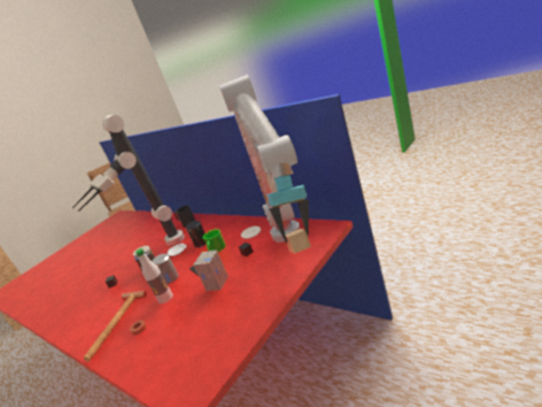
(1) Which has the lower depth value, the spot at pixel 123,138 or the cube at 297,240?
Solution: the cube at 297,240
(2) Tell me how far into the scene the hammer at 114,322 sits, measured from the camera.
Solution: approx. 1.40 metres
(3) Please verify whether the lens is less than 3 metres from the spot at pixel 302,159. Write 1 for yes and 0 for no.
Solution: 1
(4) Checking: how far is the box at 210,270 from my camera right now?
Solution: approx. 1.37 metres
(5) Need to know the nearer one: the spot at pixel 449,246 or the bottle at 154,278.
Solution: the bottle at 154,278
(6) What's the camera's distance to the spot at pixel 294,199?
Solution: approx. 1.22 metres
